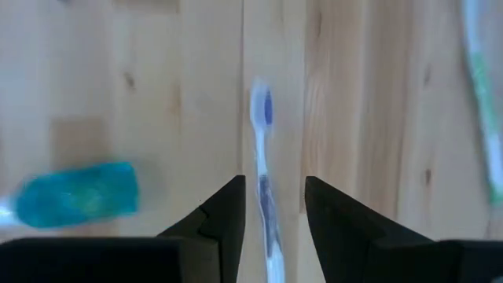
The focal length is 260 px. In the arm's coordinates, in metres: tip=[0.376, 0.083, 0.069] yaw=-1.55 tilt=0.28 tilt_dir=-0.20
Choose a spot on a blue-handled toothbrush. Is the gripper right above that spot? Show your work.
Blue-handled toothbrush: at (264, 170)
Where the gripper would land: (259, 158)
Offset right in the picture ≈ 0.004 m
Offset up in the picture ≈ -0.008 m
Picture right, in the arm's axes = (cos(yaw), sin(yaw)) = (cos(-1.55), sin(-1.55)) = (0.021, -1.000)
Picture up, in the arm's axes = (-sin(yaw), cos(yaw)) = (1.000, 0.021)
Move = offset right × picture right + offset up × picture up = 0.004 × (0.021, -1.000) + (-0.008) × (1.000, 0.021) = (-0.008, -0.004) m
New position = tip + move = (0.376, 0.083) + (-0.008, -0.004) = (0.368, 0.079) m
Distance to move = √((-0.008)² + (-0.004)²) = 0.009 m
Lined up (within 0.02 m)? 0.009 < 0.02, so yes
